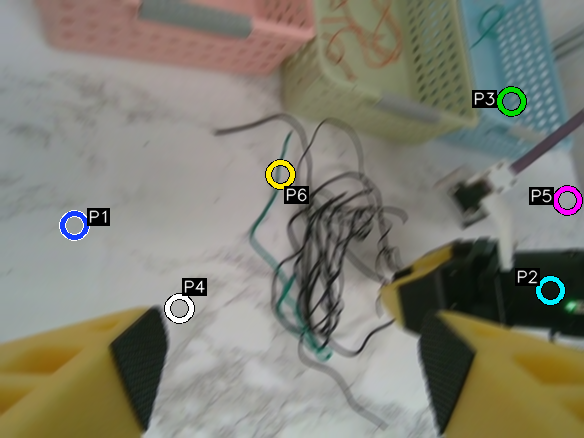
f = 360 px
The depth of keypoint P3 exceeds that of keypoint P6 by 21.8 centimetres.
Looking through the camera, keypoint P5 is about 62.3 centimetres away.
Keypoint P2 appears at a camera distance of 23.0 centimetres.
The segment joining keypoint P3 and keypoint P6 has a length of 44.9 centimetres.
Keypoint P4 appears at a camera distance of 27.6 centimetres.
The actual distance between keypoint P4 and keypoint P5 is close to 68.0 centimetres.
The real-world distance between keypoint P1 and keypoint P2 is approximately 32.9 centimetres.
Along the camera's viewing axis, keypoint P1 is 25.5 centimetres out.
